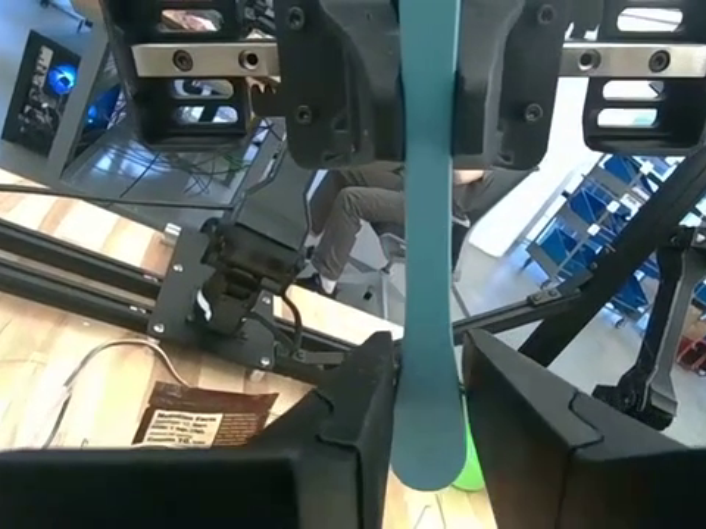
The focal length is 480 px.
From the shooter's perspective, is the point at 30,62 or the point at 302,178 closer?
the point at 302,178

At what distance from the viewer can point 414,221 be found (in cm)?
9.3

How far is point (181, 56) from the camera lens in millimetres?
149

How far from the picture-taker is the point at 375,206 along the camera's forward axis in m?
2.116

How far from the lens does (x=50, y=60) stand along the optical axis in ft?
6.164

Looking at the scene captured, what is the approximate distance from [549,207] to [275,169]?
4.283 m

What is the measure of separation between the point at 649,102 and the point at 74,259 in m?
0.497

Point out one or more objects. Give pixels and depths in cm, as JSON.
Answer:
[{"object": "handle", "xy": [427, 419], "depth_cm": 10.1}]

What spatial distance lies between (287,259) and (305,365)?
0.142 metres

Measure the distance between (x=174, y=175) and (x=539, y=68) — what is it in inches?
93.43

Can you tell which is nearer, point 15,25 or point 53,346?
point 53,346

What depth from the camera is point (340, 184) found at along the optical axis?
7.113 feet

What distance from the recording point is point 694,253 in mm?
668

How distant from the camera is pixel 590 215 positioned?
4.137 metres

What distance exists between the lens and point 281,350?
20.56 inches

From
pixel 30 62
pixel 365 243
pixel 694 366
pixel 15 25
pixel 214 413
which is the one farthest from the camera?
pixel 694 366

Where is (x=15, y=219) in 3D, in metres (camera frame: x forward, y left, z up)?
(0.503, 0.337, 0.045)

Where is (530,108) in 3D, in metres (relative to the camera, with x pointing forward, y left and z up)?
(0.129, -0.049, 0.044)
